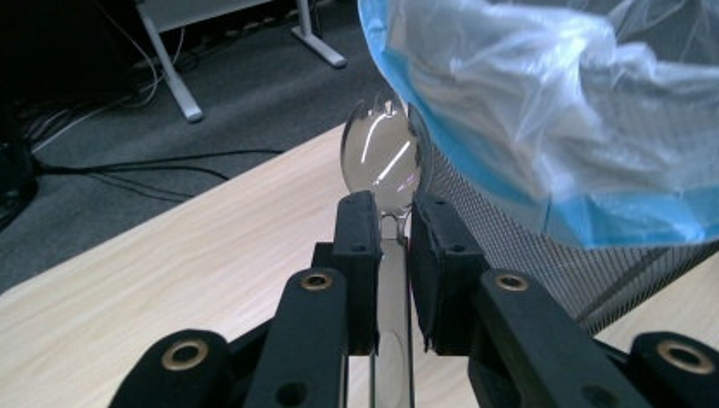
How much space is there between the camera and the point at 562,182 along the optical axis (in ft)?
0.47

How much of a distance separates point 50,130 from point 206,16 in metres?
0.86

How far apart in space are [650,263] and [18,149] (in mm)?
1853

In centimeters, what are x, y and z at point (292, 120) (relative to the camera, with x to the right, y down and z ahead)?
(-28.8, -36.3, 162.9)

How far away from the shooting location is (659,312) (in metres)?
0.34

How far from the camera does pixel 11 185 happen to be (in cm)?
132.9

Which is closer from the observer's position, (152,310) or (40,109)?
(152,310)

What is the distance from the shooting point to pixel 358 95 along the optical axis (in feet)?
5.67

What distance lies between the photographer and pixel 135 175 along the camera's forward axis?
4.721 feet

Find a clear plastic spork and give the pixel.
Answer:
[384,163]

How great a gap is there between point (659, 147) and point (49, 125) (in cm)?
217.4

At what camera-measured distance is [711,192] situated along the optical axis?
131 mm

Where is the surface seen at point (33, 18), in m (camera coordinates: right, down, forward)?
(-1.203, -0.686, 1.384)

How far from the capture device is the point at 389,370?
82 mm

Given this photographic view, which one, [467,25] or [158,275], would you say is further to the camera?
[158,275]

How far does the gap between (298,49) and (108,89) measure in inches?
36.93

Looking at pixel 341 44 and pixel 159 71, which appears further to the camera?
pixel 341 44

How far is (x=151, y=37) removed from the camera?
1661 millimetres
